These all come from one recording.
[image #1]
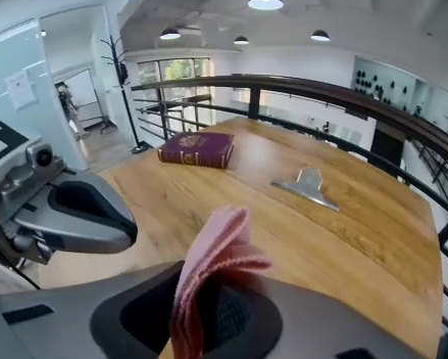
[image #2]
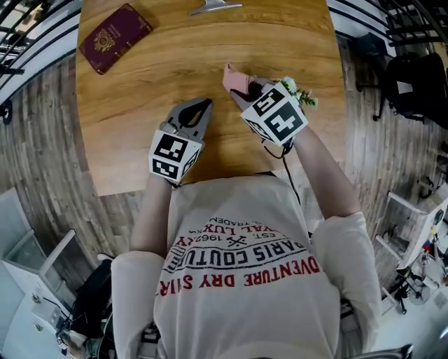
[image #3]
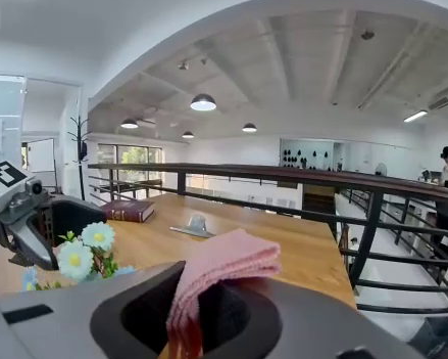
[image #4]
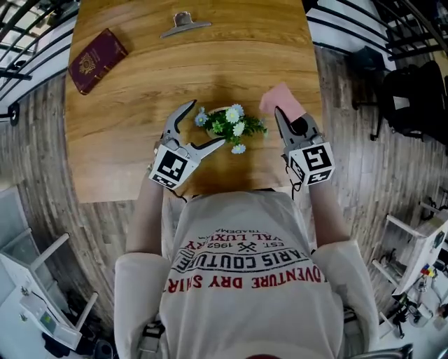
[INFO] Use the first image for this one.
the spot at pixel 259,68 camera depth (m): 5.395
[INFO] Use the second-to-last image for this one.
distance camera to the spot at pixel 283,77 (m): 4.047
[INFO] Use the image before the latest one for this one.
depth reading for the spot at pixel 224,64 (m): 3.543
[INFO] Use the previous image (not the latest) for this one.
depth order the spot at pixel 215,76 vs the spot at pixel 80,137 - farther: spot at pixel 215,76
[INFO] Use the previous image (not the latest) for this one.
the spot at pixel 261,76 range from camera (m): 4.092
